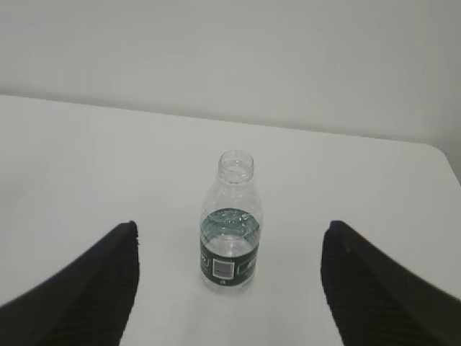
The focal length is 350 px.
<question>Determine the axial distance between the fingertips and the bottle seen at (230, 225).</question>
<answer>16.4 cm</answer>
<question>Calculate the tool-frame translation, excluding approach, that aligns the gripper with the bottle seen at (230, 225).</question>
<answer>right by 0.4 cm / down by 11.1 cm</answer>
